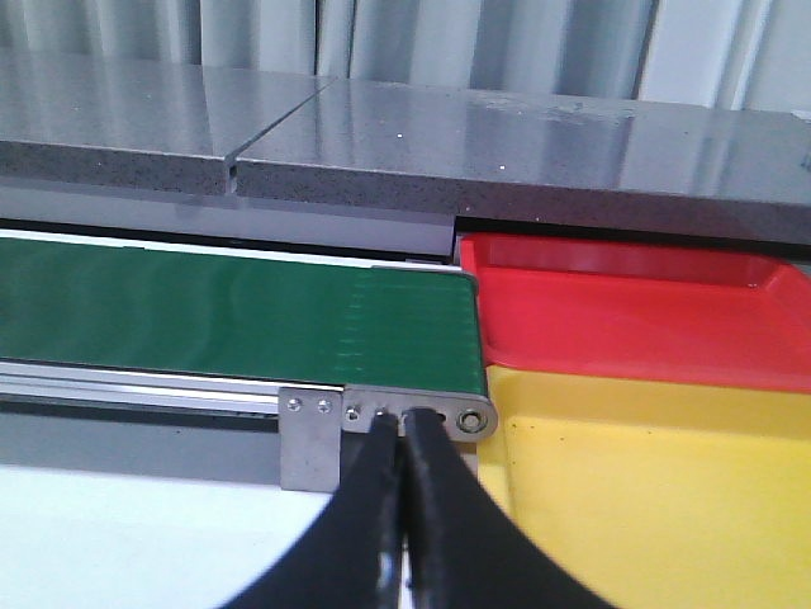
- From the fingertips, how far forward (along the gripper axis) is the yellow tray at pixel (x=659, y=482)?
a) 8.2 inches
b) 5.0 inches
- a)
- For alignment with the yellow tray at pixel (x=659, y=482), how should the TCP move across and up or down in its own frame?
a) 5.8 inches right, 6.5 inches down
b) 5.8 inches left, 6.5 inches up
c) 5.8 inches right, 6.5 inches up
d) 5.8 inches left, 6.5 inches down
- a)
